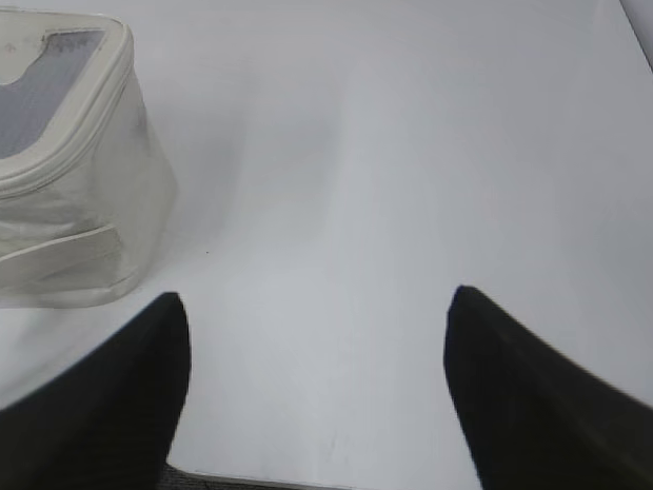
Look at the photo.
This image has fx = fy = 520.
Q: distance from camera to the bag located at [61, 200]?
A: I'd estimate 28.1 cm.
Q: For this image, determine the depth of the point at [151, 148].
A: Somewhere near 36.7 cm.
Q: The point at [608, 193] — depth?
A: It's about 43.5 cm away.
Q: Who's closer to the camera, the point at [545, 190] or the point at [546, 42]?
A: The closer one is the point at [545, 190].
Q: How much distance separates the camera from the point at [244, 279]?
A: The point at [244, 279] sits about 38.8 cm away.
